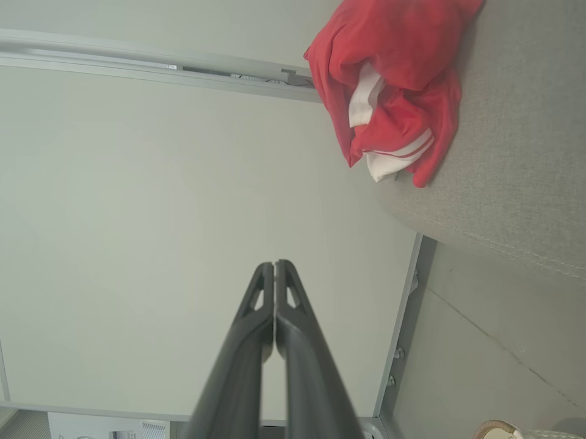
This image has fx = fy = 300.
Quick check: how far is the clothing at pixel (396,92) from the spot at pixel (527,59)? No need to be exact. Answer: I get 12 cm.
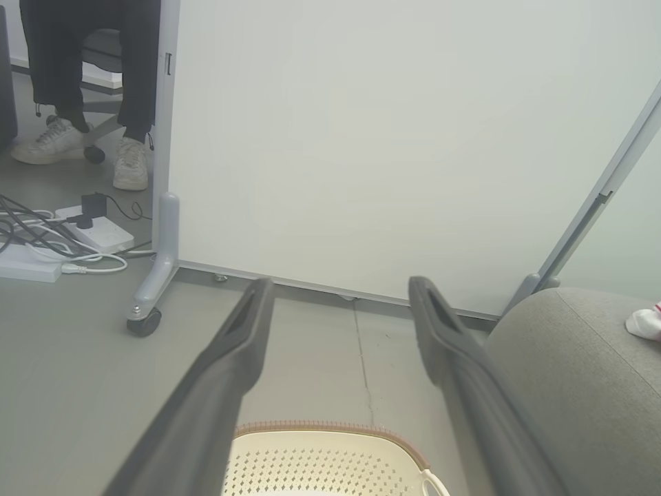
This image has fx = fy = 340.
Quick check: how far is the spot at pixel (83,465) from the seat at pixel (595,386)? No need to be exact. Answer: I get 76 cm.
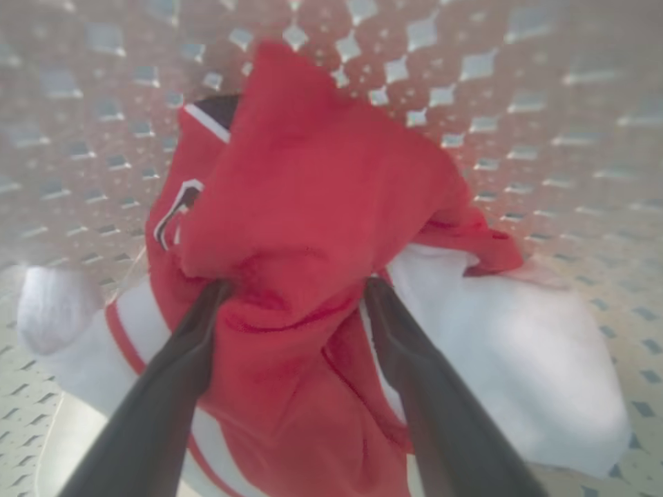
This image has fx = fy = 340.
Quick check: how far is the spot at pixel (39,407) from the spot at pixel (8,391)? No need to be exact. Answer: I get 3 cm.
